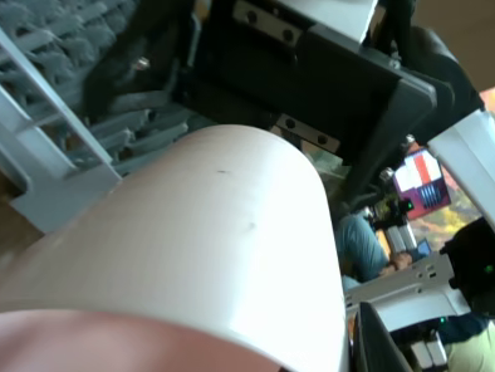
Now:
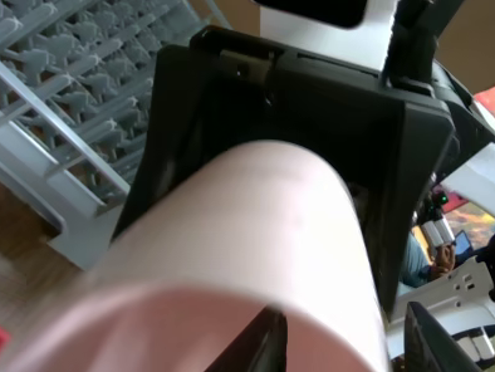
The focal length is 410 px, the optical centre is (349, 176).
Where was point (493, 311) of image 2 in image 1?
[451, 299]
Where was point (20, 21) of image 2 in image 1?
out of view
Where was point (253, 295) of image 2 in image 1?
moved
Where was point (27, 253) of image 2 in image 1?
out of view
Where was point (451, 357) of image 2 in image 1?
on the gripper
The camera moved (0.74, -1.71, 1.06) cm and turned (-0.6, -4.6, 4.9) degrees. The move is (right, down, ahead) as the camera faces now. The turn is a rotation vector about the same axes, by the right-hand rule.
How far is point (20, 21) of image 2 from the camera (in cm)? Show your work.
In image 1: out of view, so can't triangulate
Depth by eye ~ 39.3 cm
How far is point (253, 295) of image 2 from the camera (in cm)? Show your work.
In image 1: it moved, so can't triangulate
Depth by eye ~ 7.1 cm
